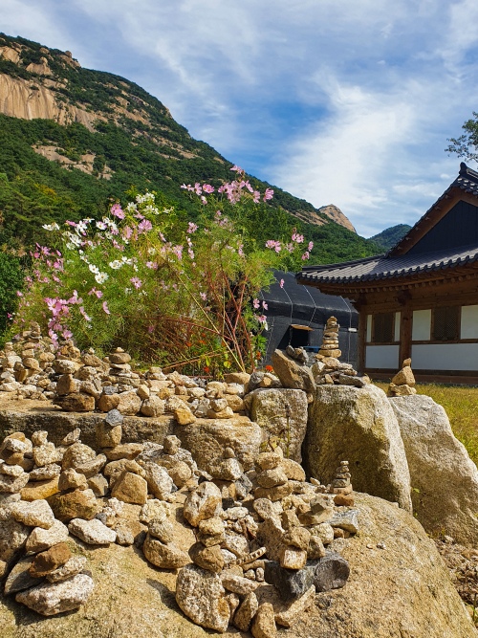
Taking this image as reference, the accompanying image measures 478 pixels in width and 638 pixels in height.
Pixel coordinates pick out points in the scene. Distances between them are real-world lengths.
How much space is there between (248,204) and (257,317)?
1186mm

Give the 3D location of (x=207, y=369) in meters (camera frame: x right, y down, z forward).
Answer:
(-0.28, 0.45, 4.69)

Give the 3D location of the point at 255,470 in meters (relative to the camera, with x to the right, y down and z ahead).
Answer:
(0.09, 0.79, 2.74)

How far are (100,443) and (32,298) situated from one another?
16.4 feet

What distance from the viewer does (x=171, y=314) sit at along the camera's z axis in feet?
16.5

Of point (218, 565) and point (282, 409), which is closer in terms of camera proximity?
point (218, 565)

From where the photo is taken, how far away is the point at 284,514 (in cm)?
226

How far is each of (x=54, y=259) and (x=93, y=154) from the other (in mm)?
51800

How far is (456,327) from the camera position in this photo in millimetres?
10773

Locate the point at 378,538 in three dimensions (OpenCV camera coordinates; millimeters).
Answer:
(642, 1010, 2418)

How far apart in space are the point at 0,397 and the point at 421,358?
954 centimetres

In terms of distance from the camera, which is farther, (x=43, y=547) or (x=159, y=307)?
(x=159, y=307)

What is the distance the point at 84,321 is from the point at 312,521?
11.6 feet

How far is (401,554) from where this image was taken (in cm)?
235

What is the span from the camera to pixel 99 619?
167cm

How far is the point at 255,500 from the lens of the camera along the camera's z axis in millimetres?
2406

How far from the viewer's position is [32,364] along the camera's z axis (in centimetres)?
424

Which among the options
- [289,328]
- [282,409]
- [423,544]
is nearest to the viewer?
[423,544]

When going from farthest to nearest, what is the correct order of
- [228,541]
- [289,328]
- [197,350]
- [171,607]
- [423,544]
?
[289,328] > [197,350] > [423,544] > [228,541] > [171,607]

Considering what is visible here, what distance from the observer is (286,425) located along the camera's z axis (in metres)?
3.25

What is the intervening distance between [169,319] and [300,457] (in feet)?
6.50

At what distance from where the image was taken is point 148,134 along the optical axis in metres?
67.7

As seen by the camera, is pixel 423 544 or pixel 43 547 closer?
pixel 43 547
